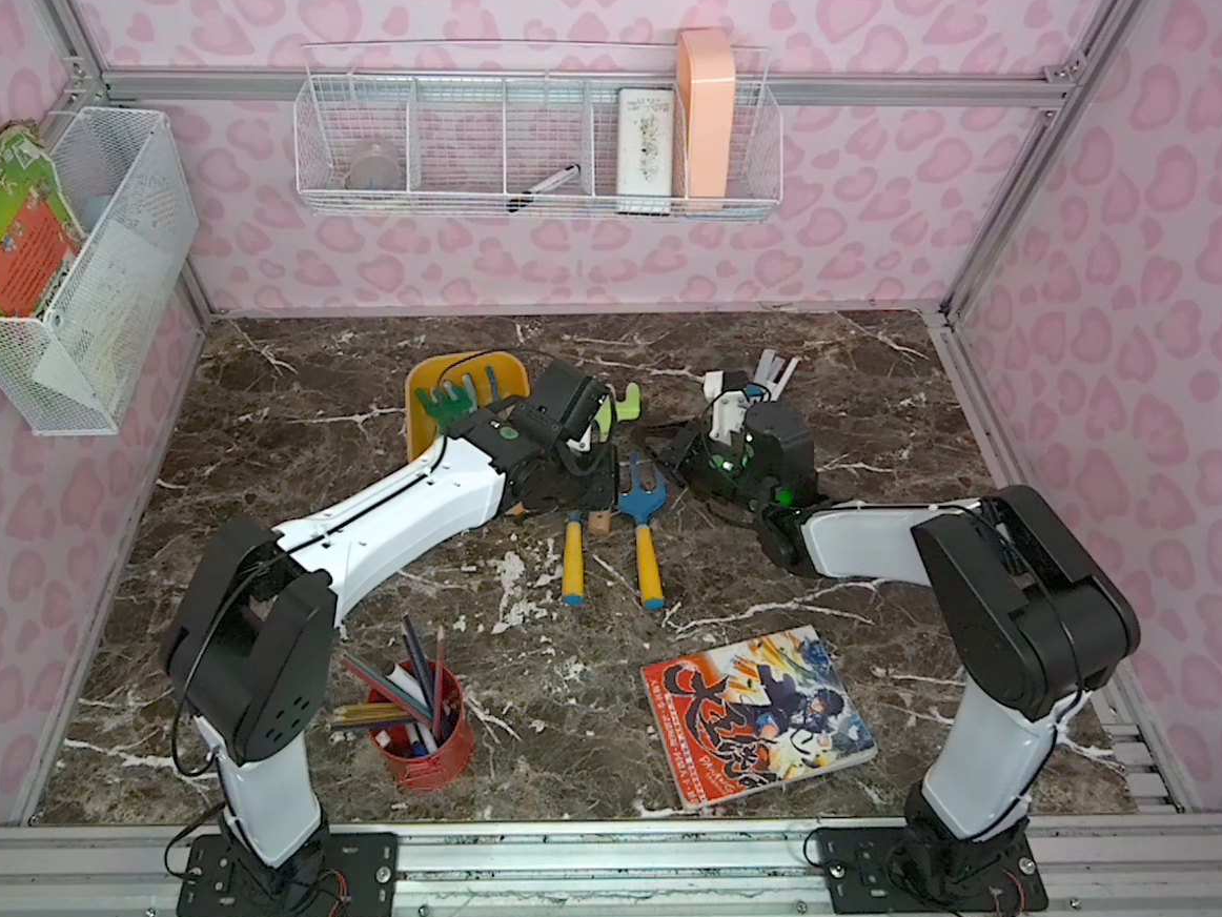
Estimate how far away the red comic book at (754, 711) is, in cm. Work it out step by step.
Opposite edges: (658, 739), (850, 683)
Actual size ≈ 22.0 cm
Size in the image = √((850 - 658)² + (739 - 683)²) = 200 px
Focal length ≈ 790 px
Depth = focal length · actual size / size in the image = 790 · 22.0 / 200 = 86.9 cm
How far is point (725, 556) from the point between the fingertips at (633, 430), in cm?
19.8
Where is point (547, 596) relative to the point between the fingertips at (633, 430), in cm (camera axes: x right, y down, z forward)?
-10.3, 19.7, -0.3
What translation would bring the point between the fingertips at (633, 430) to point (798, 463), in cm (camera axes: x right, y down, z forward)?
13.6, 1.8, -18.5
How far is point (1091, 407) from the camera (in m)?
0.992
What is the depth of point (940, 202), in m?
1.134
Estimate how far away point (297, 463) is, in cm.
106.5
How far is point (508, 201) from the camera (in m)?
0.922
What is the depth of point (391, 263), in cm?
120.8
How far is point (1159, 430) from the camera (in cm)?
88.9
